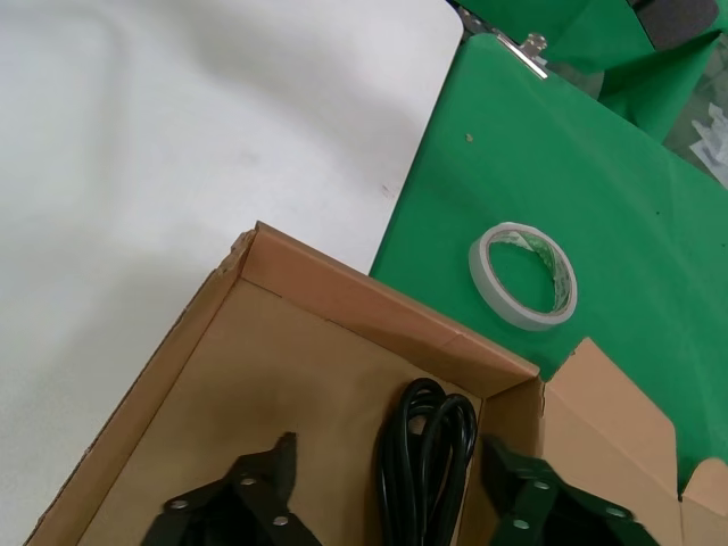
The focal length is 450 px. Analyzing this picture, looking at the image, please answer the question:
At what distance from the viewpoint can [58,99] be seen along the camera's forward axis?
10.65 inches

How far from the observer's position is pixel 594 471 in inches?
10.04

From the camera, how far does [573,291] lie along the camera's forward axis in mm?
355

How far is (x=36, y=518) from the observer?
0.181 metres

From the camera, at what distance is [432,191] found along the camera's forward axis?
0.364 metres

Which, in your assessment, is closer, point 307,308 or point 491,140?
point 307,308

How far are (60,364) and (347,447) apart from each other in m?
0.147

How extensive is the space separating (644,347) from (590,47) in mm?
968

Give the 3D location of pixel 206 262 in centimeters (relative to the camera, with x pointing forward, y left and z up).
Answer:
(26.0, 9.3, 0.8)

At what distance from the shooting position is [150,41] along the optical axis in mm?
320

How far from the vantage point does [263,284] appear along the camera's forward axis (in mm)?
258

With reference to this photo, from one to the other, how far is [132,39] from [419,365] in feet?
0.995

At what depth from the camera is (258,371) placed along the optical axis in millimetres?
240

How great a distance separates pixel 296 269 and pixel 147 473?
0.387ft

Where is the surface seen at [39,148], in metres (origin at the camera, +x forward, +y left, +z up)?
(0.252, 0.187, 0.073)

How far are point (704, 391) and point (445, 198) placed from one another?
28.4 cm

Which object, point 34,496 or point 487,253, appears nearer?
point 34,496

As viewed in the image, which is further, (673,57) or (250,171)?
(673,57)

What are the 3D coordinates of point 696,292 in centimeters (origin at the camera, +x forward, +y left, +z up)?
(44.8, -33.6, -1.7)

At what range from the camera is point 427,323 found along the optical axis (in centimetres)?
24.3

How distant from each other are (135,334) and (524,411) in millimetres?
214

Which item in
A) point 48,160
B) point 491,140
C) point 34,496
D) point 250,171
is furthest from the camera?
point 491,140

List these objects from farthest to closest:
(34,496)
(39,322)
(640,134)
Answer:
(640,134) → (39,322) → (34,496)
